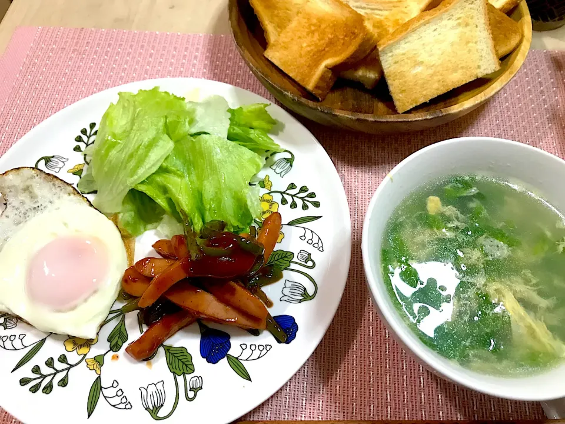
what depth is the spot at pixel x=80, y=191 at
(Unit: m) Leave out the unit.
0.332
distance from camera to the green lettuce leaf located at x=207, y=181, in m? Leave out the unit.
0.329
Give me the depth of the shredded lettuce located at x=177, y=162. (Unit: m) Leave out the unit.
0.333
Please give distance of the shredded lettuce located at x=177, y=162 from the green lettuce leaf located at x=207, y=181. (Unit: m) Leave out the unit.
0.023
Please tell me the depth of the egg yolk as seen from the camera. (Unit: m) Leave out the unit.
0.304
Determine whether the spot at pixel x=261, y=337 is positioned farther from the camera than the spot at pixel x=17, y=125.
no
